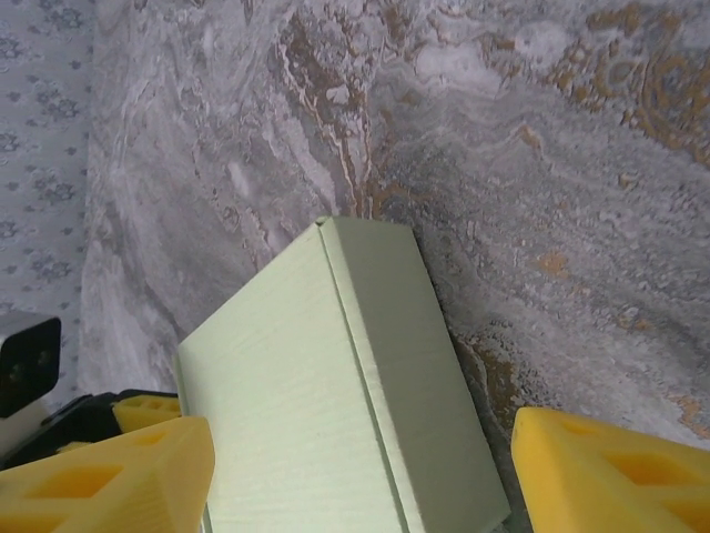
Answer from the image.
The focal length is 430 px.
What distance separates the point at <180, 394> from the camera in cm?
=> 22.3
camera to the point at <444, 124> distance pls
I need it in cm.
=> 15.3
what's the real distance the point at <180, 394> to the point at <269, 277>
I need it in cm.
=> 10.6
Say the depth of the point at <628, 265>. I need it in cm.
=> 11.1
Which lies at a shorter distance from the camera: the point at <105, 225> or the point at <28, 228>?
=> point at <105, 225>
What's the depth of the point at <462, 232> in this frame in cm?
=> 14.8
